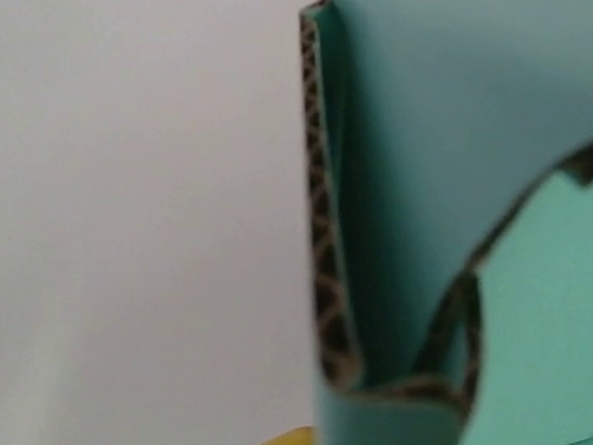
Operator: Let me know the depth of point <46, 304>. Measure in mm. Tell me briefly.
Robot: Around 273 millimetres.
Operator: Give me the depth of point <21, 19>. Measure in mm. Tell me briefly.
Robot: Close to 277 millimetres.
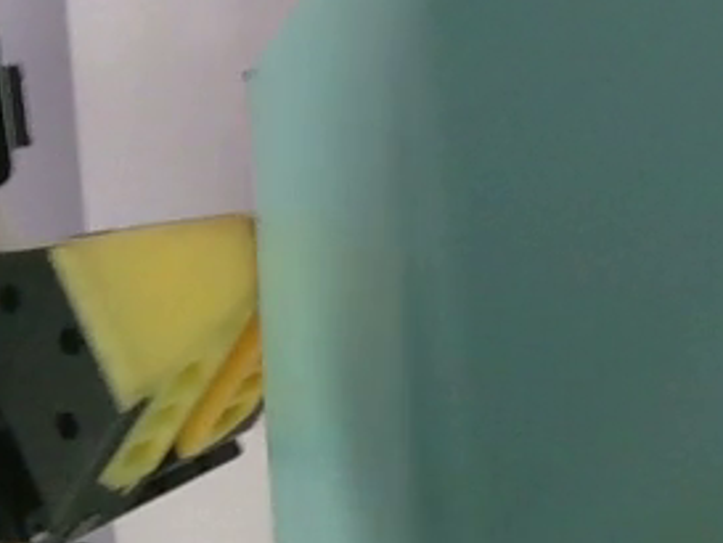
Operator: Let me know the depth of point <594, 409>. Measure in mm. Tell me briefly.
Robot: Around 67 millimetres.
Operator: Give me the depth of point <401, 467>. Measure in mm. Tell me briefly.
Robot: Close to 75 millimetres.
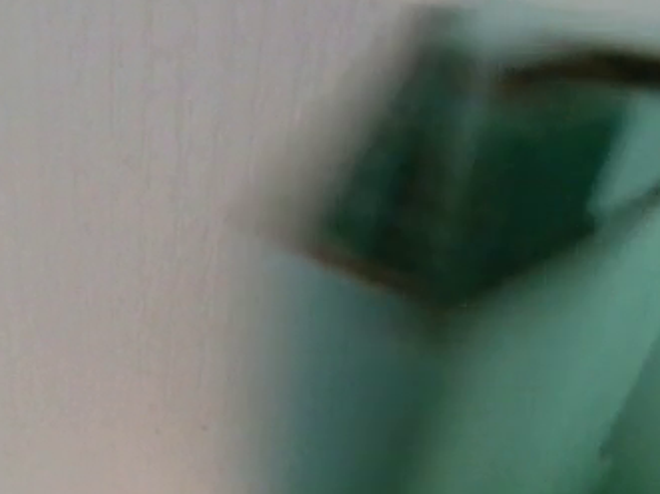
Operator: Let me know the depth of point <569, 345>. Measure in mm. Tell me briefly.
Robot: Around 78 millimetres.
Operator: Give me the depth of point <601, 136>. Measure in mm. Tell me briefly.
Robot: Close to 70 millimetres.
